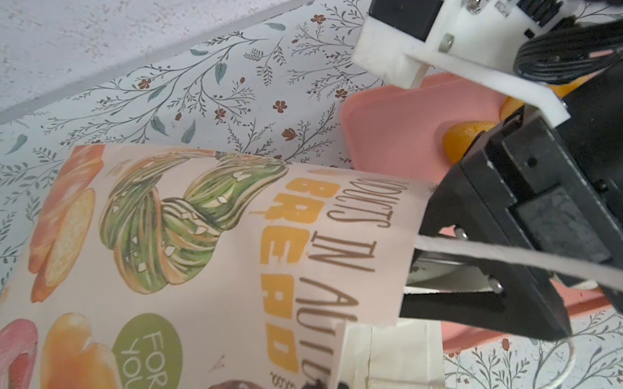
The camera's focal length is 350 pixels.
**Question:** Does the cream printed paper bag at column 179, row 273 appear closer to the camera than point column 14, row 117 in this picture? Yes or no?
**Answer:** yes

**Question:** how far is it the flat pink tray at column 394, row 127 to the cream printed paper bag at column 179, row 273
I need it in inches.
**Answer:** 11.9 inches

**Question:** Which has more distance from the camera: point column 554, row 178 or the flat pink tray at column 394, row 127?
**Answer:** the flat pink tray at column 394, row 127

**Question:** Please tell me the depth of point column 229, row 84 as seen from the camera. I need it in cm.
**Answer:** 43.7 centimeters

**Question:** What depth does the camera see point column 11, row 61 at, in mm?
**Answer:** 432 millimeters

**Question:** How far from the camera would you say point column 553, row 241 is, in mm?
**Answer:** 112 millimeters

